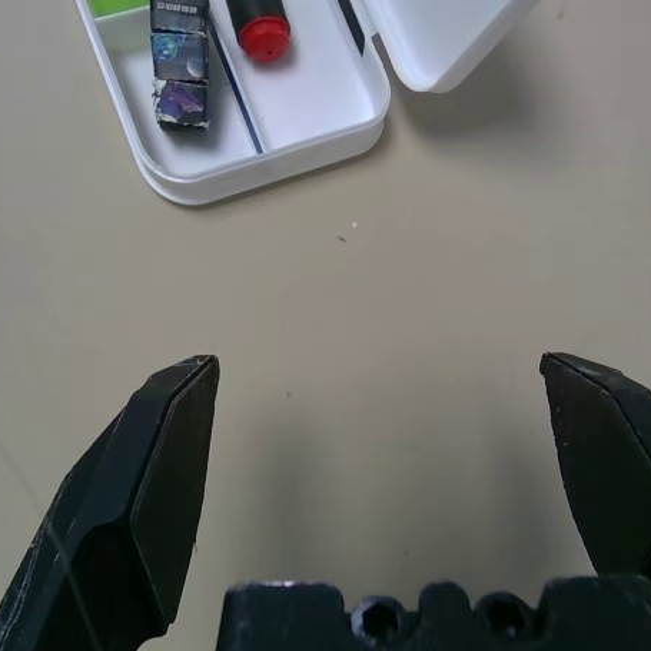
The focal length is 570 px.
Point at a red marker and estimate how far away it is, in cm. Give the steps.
Position in the image: (265, 35)
Edge pixels: (236, 31), (289, 31)
Apparent size = 289 - 236 = 53 px
True size ≈ 1.7 cm
Distance from the camera = focal length · true size / apparent size = 570 · 1.7 / 53 = 18.3 cm
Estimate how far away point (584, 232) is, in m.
0.210
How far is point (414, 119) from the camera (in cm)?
20.8
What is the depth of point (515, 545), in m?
0.189
